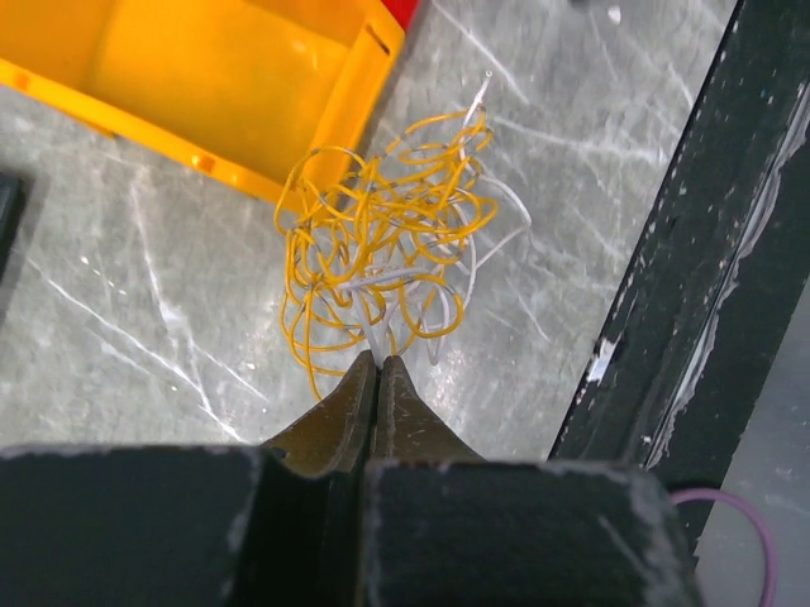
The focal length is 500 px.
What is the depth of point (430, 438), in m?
0.085
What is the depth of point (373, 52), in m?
0.269
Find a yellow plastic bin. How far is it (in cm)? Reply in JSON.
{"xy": [232, 87], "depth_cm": 29.9}
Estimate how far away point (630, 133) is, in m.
0.322
